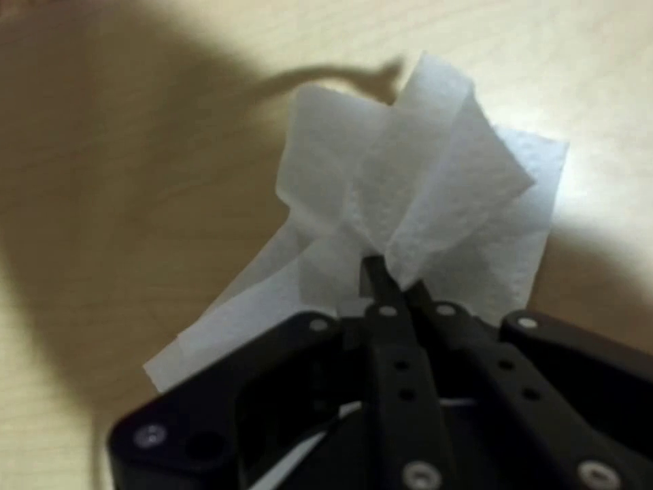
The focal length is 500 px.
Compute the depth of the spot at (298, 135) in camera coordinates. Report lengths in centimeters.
About 17.2 centimeters from the camera.
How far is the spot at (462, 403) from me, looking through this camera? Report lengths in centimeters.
9.9 centimeters.
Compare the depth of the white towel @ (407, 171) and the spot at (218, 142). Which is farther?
The spot at (218, 142) lies farther out.
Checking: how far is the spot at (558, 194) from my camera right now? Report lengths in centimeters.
Looks like 16.8 centimeters.
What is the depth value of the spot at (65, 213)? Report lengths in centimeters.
Maybe 22.6 centimeters.
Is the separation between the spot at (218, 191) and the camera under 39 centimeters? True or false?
true
